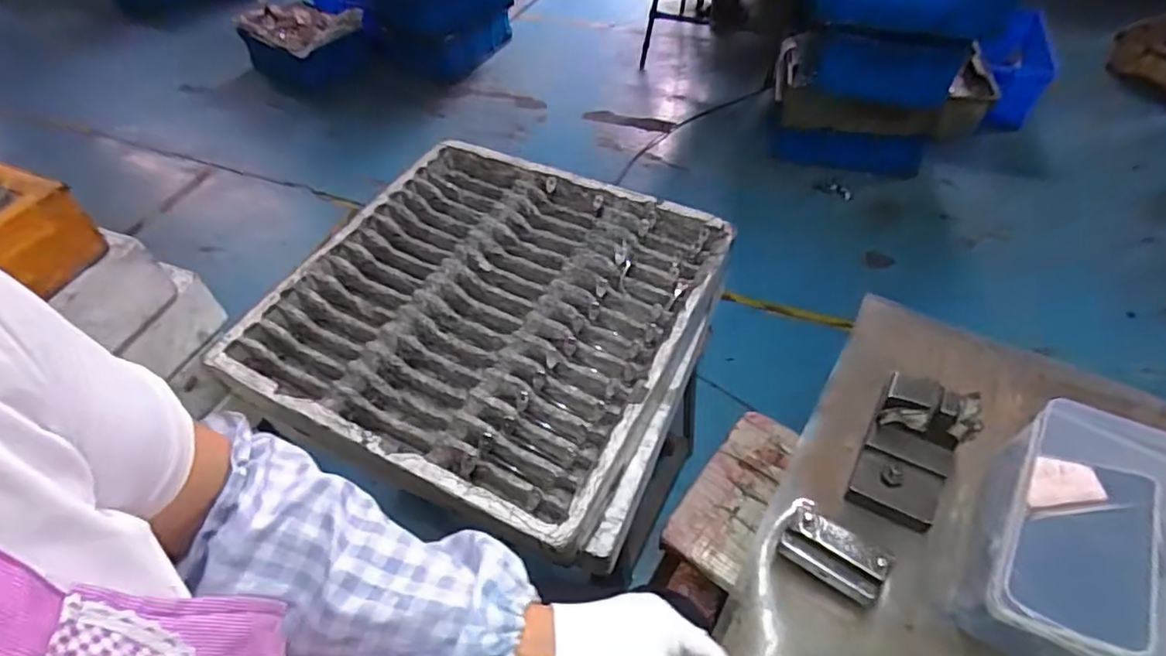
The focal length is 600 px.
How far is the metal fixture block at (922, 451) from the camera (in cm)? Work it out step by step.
Endpoints: (942, 386), (885, 517)
True size ~ 11.4 cm
Size in pixels = sqrt((942 - 885)**2 + (517 - 386)**2) = 143 px
Distance = focal length * true size / size in pixels = 600 * 11.4 / 143 = 47.8 cm
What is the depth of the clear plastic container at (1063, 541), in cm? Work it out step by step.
Endpoints: (1058, 398), (1058, 655)
True size ~ 18.2 cm
Size in pixels = 655 - 398 = 257 px
Distance = focal length * true size / size in pixels = 600 * 18.2 / 257 = 42.5 cm
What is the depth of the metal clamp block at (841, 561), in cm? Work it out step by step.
Endpoints: (787, 524), (883, 586)
True size ~ 8.4 cm
Size in pixels = sqrt((883 - 787)**2 + (586 - 524)**2) = 114 px
Distance = focal length * true size / size in pixels = 600 * 8.4 / 114 = 44.2 cm
